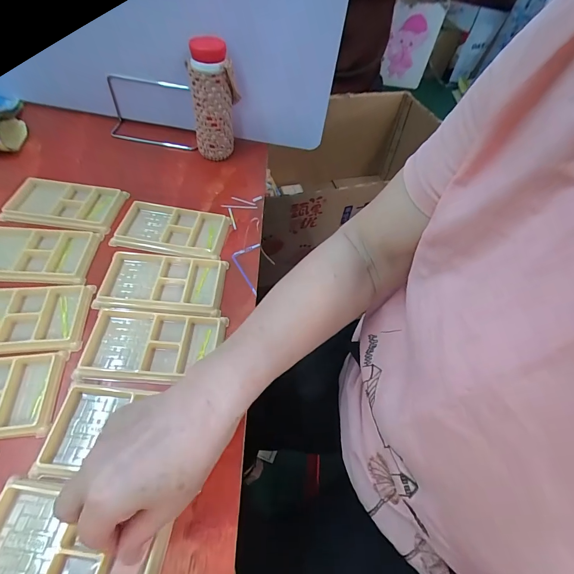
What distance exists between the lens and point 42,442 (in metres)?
0.294

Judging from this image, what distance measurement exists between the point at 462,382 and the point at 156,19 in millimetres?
481

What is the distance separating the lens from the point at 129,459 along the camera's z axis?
207 mm

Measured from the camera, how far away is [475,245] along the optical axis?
8.60 inches

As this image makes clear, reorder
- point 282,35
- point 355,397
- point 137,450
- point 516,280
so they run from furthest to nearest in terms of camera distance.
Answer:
point 355,397
point 282,35
point 137,450
point 516,280

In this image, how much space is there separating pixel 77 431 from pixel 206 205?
0.320m

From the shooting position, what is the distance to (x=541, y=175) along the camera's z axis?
0.580 ft

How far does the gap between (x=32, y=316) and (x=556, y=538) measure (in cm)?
45.4

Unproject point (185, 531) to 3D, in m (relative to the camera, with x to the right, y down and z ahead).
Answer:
(-0.080, 0.193, 0.264)

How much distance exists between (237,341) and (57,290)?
0.241m

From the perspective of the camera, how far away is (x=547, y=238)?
0.174m

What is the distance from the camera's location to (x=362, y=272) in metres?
0.316

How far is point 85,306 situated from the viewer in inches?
14.58

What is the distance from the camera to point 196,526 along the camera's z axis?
267 millimetres

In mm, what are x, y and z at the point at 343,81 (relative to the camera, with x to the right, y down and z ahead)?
(177, -642, 1047)

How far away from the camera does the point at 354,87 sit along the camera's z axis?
1.121 m

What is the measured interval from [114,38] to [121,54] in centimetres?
2.9

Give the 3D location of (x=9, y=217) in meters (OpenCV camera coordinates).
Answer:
(-0.355, -0.088, 0.428)

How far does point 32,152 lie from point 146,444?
0.511 metres

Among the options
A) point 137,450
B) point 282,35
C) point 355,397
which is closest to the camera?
point 137,450

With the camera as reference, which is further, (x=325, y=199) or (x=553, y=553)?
(x=325, y=199)

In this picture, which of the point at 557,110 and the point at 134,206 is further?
the point at 134,206

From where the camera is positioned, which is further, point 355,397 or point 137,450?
point 355,397
